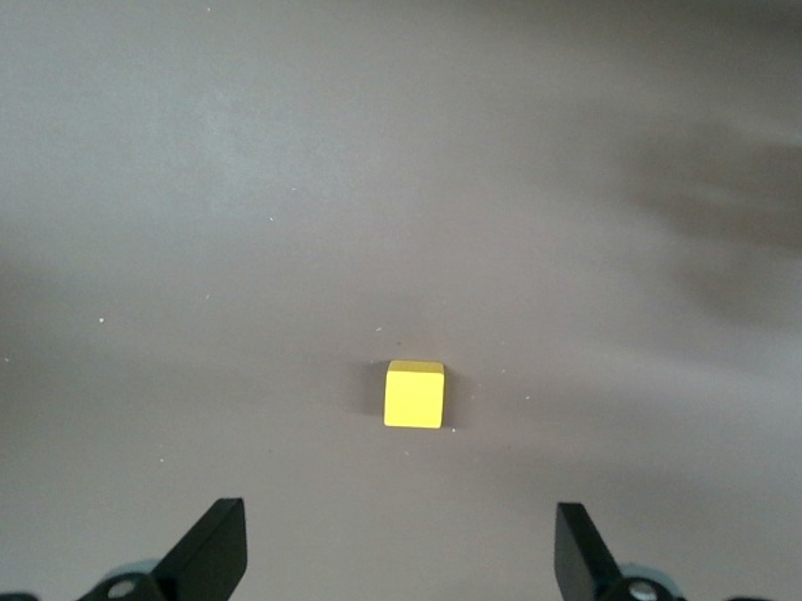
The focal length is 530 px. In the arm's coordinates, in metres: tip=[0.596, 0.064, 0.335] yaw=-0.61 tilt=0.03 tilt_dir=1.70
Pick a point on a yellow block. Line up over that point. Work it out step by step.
Yellow block: pixel (414, 383)
Going straight down, the gripper lands at: (432, 351)
Error right in the image ≈ -0.015 m
Error up in the image ≈ -0.020 m
Image right, in the arm's axes = (cos(yaw), sin(yaw)) = (cos(-0.61), sin(-0.61)) = (0.820, -0.573)
Image up, in the arm's axes = (-sin(yaw), cos(yaw)) = (0.573, 0.820)
Move = error right × image right + error up × image up = -0.015 × (0.820, -0.573) + (-0.020) × (0.573, 0.820) = (-0.024, -0.008) m
Goal = tip + move = (0.596, 0.064) + (-0.024, -0.008) = (0.572, 0.056) m
Distance to move = √((-0.024)² + (-0.008)²) = 0.025 m
Lined up before moving (within 0.02 m)? 0.025 ≥ 0.02, so no
